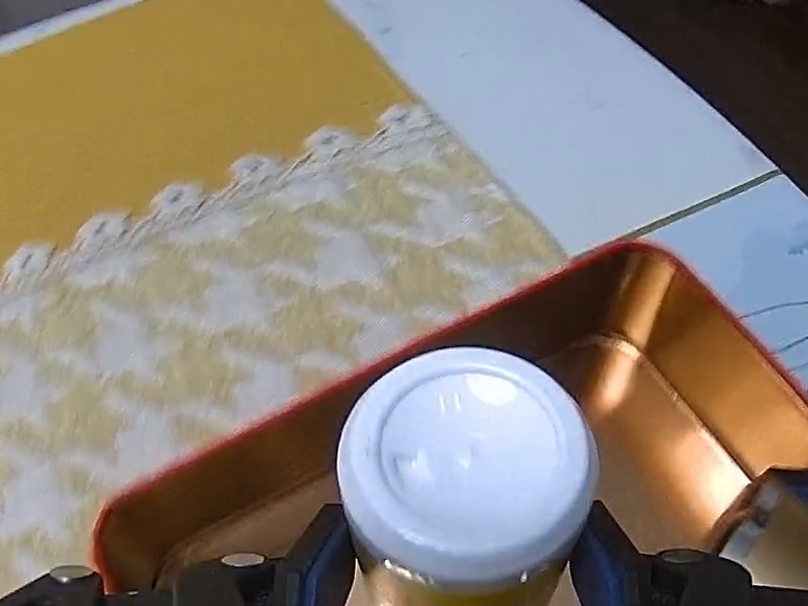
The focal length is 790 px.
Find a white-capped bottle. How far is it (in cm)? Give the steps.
Location: (467, 466)
Edges: (336, 460), (566, 562)
Apparent size = sqrt((566 - 336)^2 + (562 - 460)^2) = 252 px
Real size: about 4.1 cm
Depth = focal length * real size / apparent size = 790 * 4.1 / 252 = 12.9 cm
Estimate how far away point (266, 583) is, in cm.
10.5
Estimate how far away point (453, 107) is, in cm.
35.8
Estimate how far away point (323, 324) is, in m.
0.284
